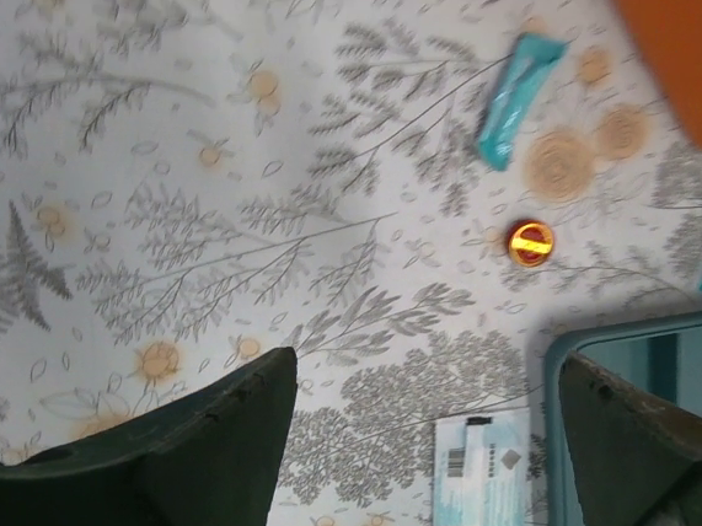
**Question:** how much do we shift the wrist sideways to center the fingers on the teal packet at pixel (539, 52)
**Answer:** 5.6 cm to the right.

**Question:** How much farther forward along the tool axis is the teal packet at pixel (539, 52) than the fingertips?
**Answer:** 18.4 cm.

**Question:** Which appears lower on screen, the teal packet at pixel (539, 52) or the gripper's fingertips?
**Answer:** The gripper's fingertips.

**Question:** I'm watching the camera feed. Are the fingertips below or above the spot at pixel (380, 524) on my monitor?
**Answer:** Above.

